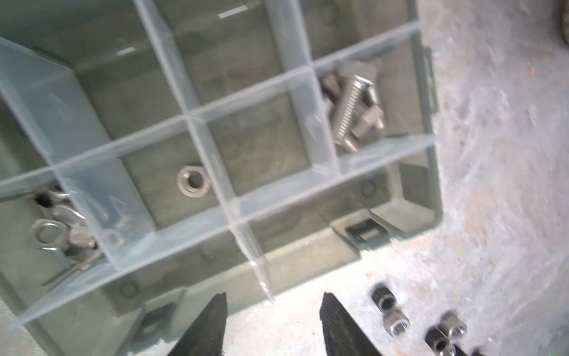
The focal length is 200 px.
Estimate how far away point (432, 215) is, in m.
0.158
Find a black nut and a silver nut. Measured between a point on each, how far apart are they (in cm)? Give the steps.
Black nut: at (384, 298), depth: about 21.3 cm
Silver nut: at (396, 322), depth: about 22.6 cm
Offset in the image plane: about 3.7 cm
Depth offset = 22.6 - 21.3 = 1.3 cm
Straight-line distance = sqrt(offset in the image plane^2 + depth offset^2) = sqrt(3.7^2 + 1.3^2) = 3.9 cm
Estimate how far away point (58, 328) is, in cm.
13.9
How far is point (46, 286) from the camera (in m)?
0.139
